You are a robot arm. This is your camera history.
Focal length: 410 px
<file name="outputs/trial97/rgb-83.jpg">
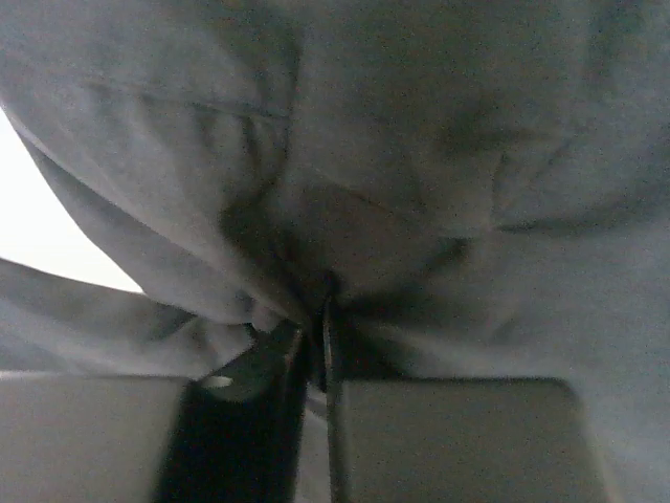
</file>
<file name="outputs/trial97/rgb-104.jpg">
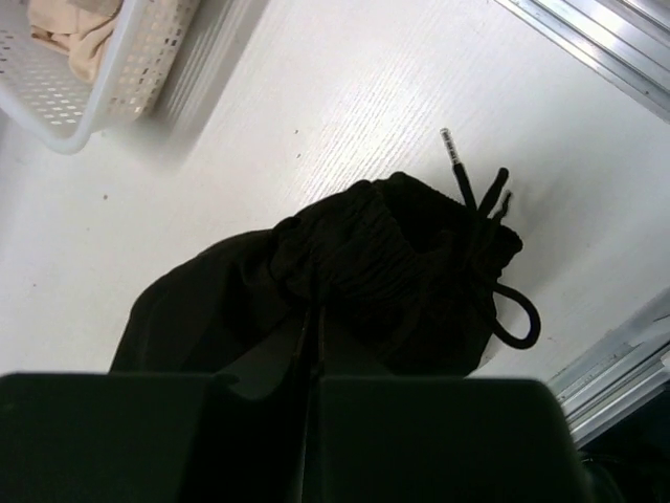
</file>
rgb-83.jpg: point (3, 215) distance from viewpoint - 15.3 cm
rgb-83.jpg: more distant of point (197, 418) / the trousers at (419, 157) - The trousers at (419, 157)
